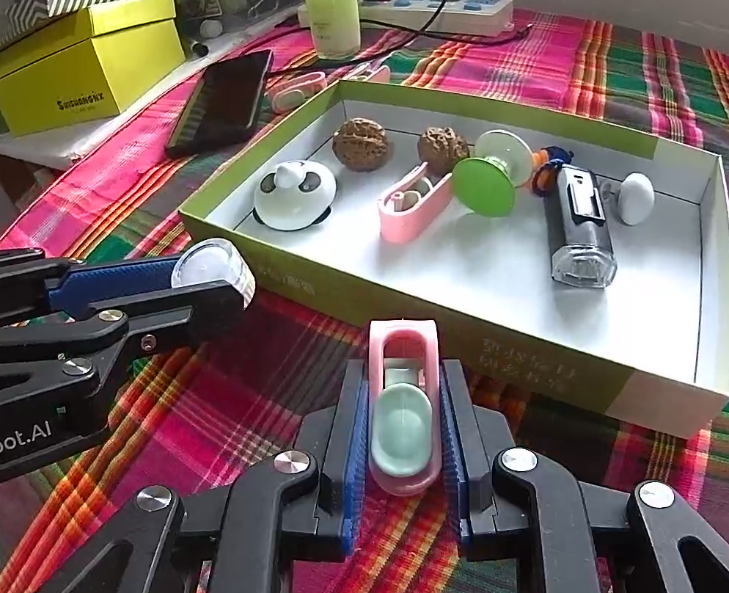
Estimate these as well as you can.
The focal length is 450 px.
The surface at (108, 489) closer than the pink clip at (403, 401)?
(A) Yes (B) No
(B)
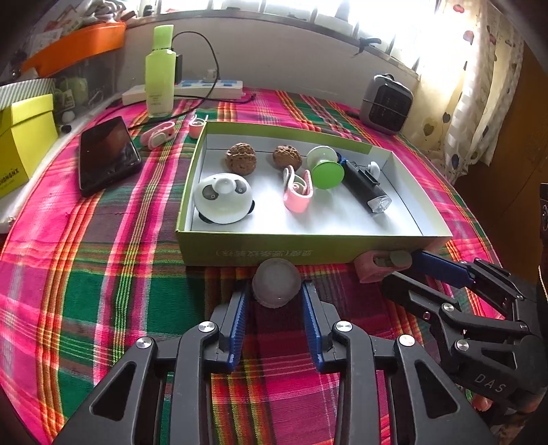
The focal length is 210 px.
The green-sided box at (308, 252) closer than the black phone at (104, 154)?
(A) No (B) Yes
(B)
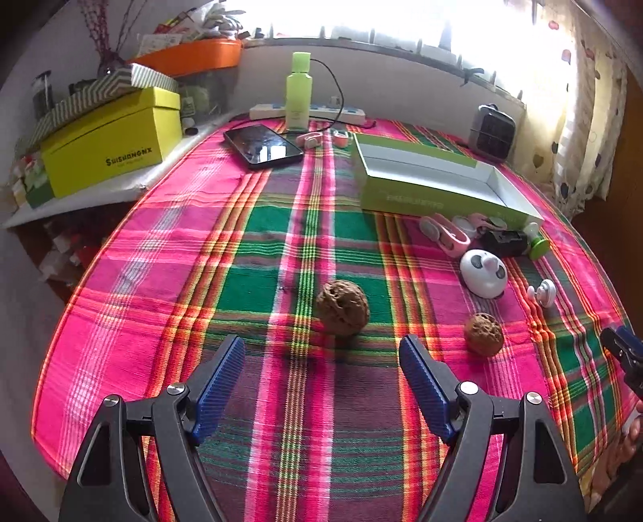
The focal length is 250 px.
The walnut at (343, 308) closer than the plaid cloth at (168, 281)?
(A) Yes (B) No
(A)
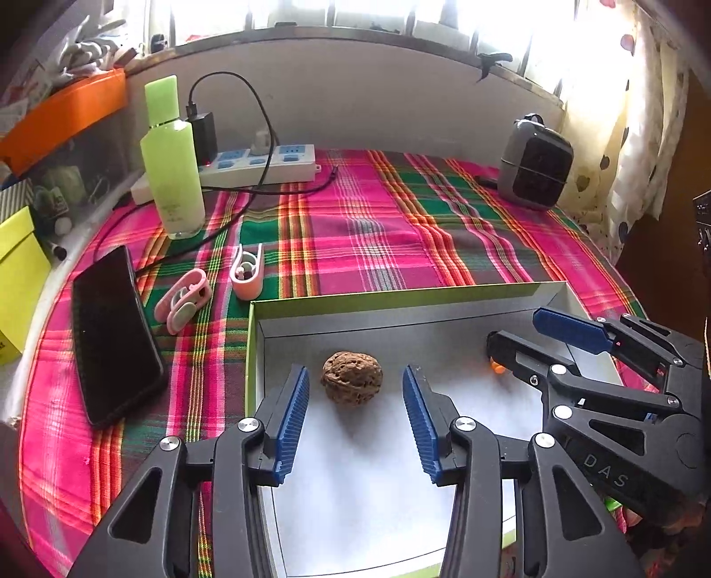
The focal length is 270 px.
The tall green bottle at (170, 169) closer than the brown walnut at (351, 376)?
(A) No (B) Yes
(A)
